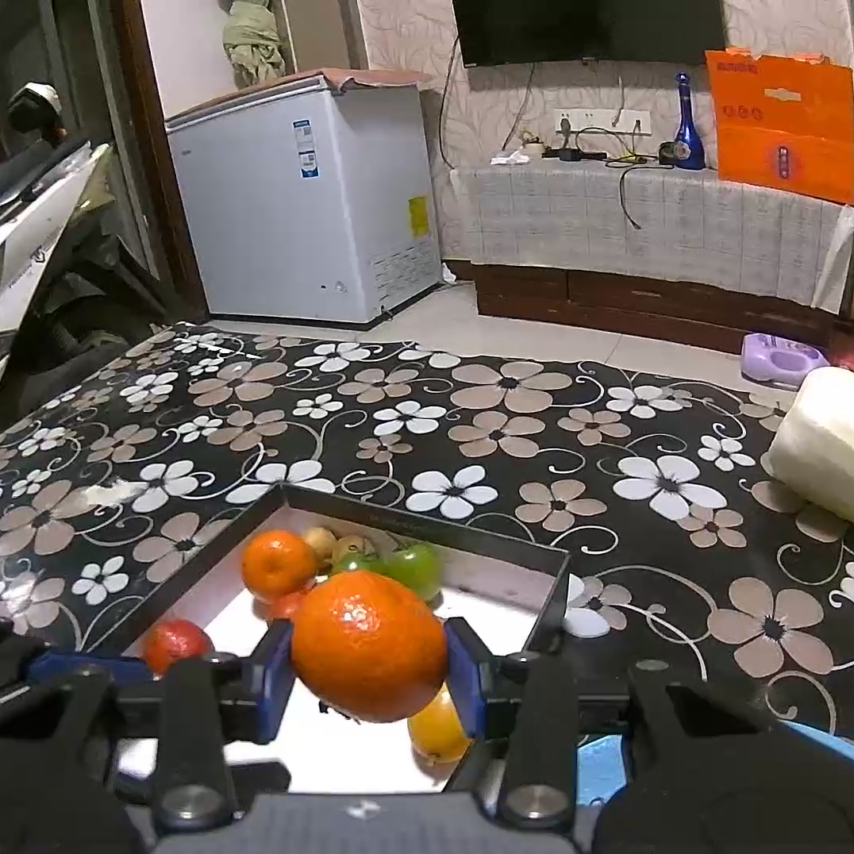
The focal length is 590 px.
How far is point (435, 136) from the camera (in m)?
1.943
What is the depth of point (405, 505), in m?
0.375
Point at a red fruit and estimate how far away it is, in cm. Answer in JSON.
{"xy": [173, 639], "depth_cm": 26.2}
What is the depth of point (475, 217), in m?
1.685
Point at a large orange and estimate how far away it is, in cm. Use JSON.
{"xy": [367, 646], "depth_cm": 12.0}
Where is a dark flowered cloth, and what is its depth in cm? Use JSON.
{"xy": [706, 567], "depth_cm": 28.2}
